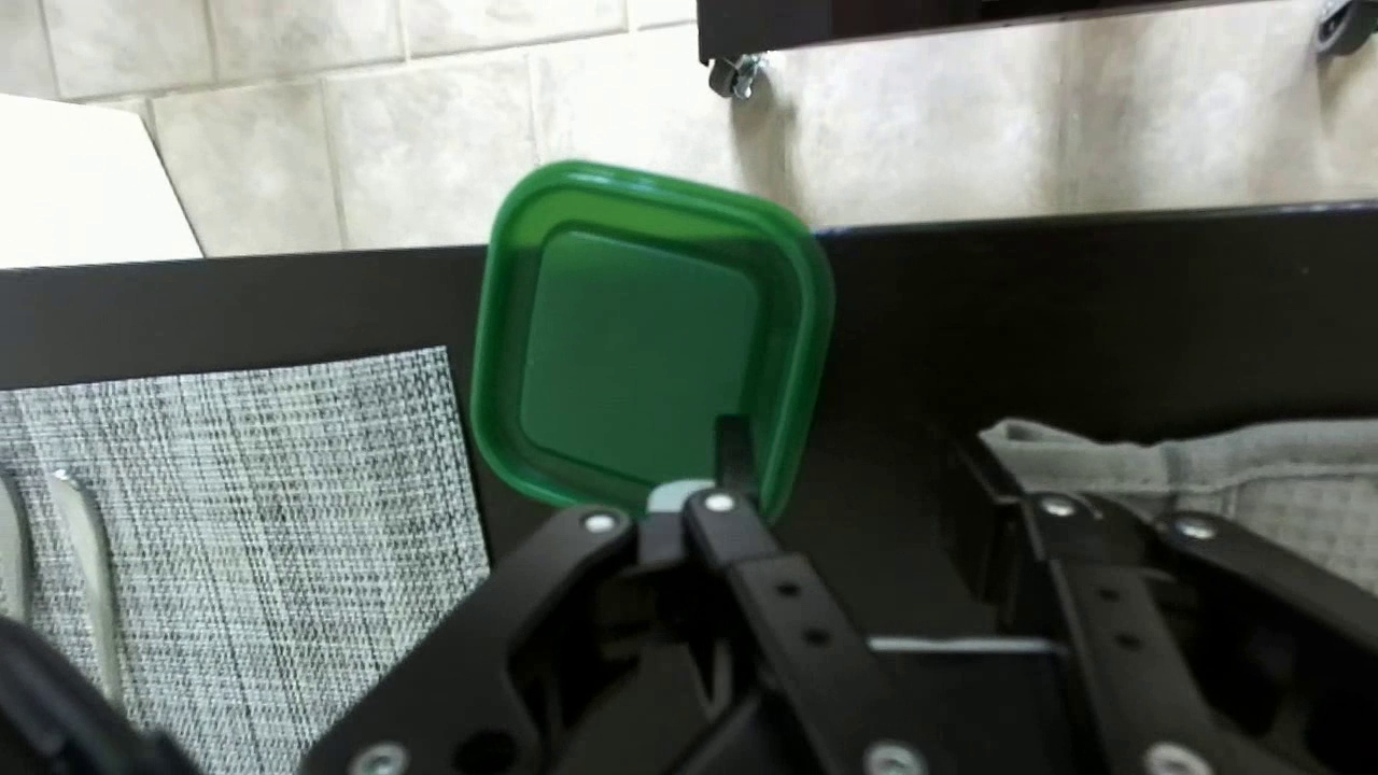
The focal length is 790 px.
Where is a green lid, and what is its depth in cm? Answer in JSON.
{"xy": [658, 305], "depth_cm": 19.2}
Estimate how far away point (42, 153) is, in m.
1.031
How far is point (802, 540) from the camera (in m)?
0.196
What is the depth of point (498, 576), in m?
0.108
